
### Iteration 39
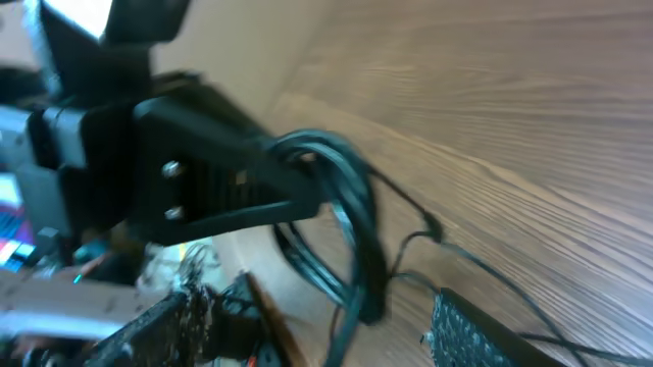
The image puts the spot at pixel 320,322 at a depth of 46.1 cm.

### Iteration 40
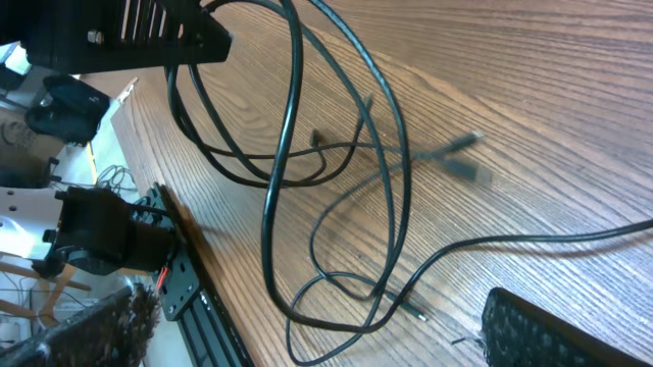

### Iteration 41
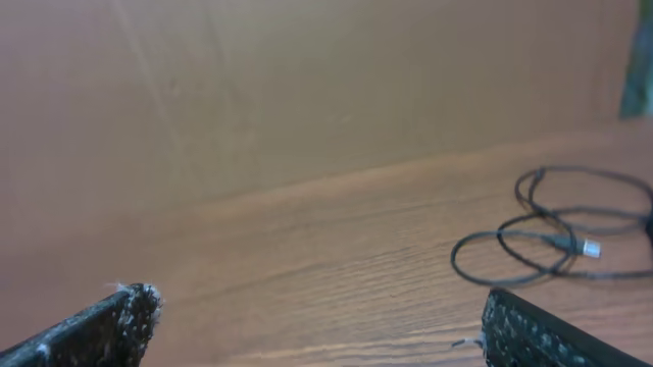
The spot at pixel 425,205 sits 47.2 cm from the camera.
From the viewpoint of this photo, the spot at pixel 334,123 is 60.1 cm away.
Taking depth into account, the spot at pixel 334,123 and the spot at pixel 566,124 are 41.5 cm apart.
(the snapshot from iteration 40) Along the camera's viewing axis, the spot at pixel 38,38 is 14.7 cm out.
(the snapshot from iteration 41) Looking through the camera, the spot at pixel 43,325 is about 42.2 cm away.
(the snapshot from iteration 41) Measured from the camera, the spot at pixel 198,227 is 57.2 cm away.
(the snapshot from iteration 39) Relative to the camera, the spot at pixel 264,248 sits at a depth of 64.5 cm.
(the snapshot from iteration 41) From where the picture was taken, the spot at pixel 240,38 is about 54.9 cm away.
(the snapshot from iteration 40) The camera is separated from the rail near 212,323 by 39.0 cm.
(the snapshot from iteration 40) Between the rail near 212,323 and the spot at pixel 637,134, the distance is 44.6 cm.
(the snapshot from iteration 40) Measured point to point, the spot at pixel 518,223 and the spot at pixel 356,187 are 16.1 cm apart.
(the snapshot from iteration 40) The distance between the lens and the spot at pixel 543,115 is 29.2 cm.
